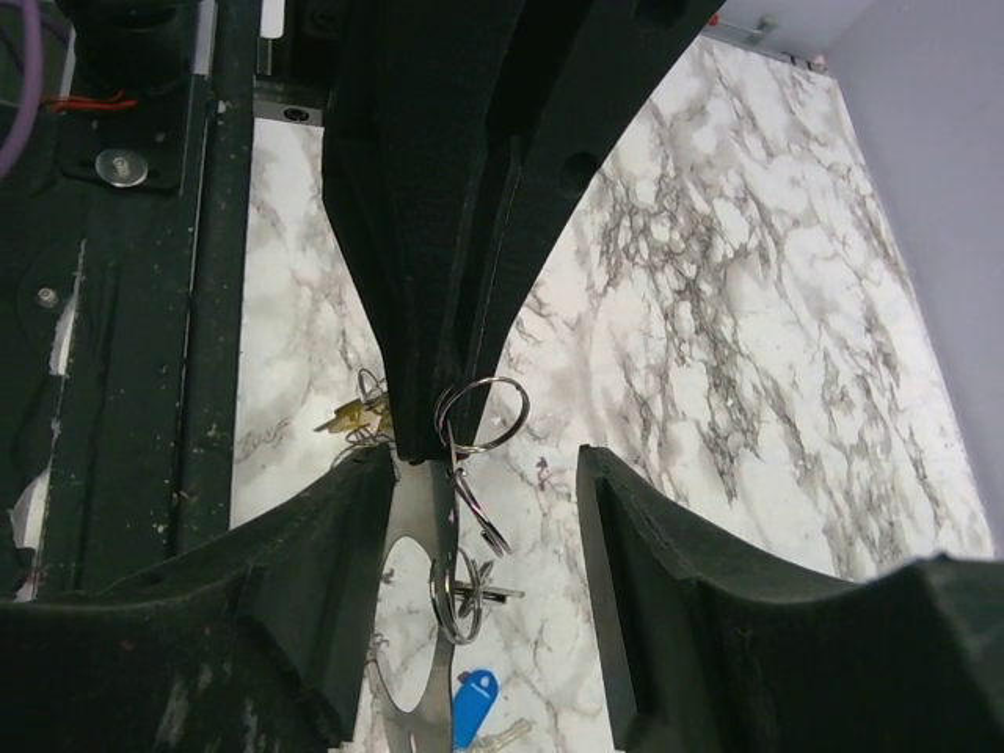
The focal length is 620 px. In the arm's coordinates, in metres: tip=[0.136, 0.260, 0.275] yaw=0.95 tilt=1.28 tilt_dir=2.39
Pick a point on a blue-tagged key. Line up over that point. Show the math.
Blue-tagged key: at (476, 697)
Where the gripper would land: (333, 566)
Error right in the picture ≈ 0.092 m
Error up in the picture ≈ -0.076 m
Picture right, in the arm's axes = (cos(yaw), sin(yaw)) = (cos(0.95), sin(0.95)) = (0.582, 0.813)
Picture up, in the arm's axes = (-sin(yaw), cos(yaw)) = (-0.813, 0.582)
Move = error right × picture right + error up × picture up = 0.092 × (0.582, 0.813) + (-0.076) × (-0.813, 0.582) = (0.115, 0.031) m
Goal = tip + move = (0.136, 0.260) + (0.115, 0.031) = (0.251, 0.291) m
Length of the move = √(0.115² + 0.031²) = 0.119 m
Lined up to begin with (within 0.02 m)? 0.119 ≥ 0.02, so no
